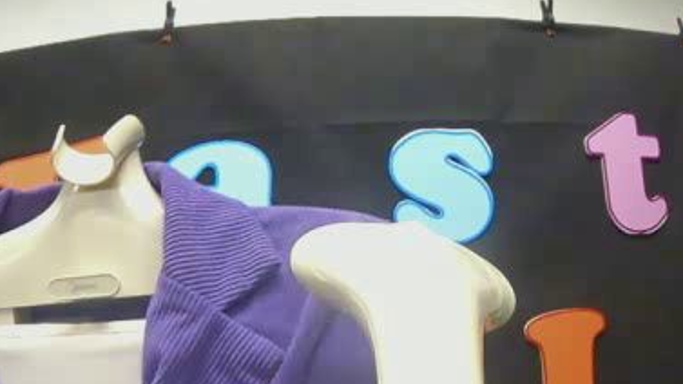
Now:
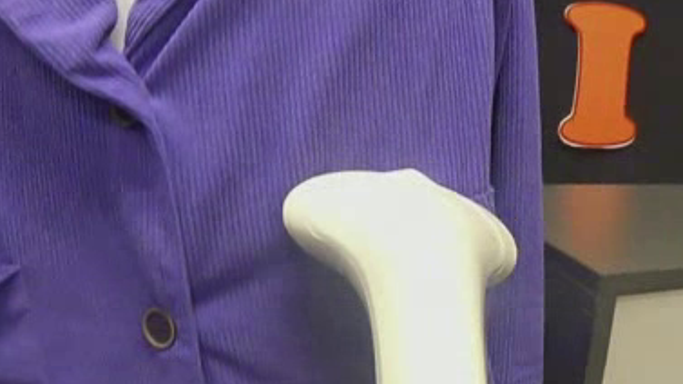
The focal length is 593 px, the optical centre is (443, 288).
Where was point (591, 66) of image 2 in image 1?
[556, 378]
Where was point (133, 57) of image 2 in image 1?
out of view
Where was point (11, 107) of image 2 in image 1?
out of view
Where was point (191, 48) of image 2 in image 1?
out of view
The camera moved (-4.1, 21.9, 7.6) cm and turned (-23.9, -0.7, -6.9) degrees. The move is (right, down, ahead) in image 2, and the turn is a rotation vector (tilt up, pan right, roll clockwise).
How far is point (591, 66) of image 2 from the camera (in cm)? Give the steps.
Match in image 1: (556, 378)
Lens distortion: too large to triangulate
Estimated depth: about 101.3 cm
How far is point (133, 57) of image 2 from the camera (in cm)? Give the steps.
Match in image 1: out of view, so can't triangulate
Estimated depth: about 25.9 cm
